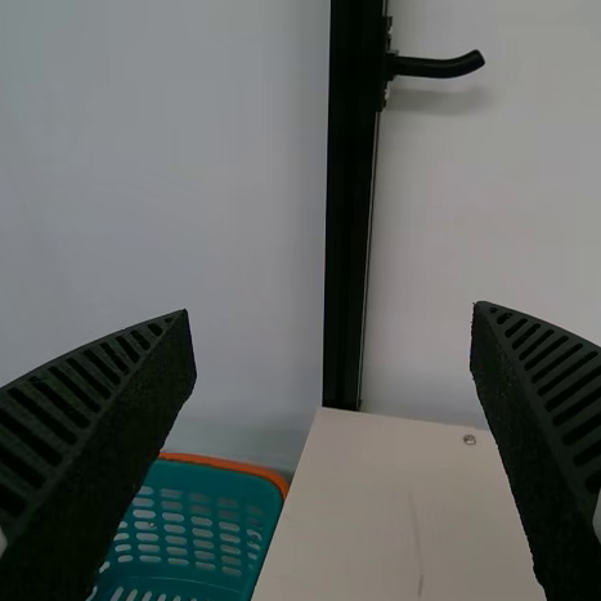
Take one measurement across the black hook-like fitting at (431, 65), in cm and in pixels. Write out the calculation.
Actual size ≈ 7.8 cm
Opposite edges: (387, 67), (484, 63)
Size in the image = sqrt((484 - 387)^2 + (67 - 63)^2) = 97 px
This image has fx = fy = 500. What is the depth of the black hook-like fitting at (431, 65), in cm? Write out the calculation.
Distance = focal length * actual size / size in the image = 500 * 7.8 / 97 = 40.2 cm
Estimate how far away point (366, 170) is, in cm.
44.1
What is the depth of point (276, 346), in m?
0.589
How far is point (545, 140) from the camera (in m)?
0.458
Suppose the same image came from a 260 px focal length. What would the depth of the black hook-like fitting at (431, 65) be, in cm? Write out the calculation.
Distance = focal length * actual size / size in the image = 260 * 7.8 / 97 = 20.9 cm
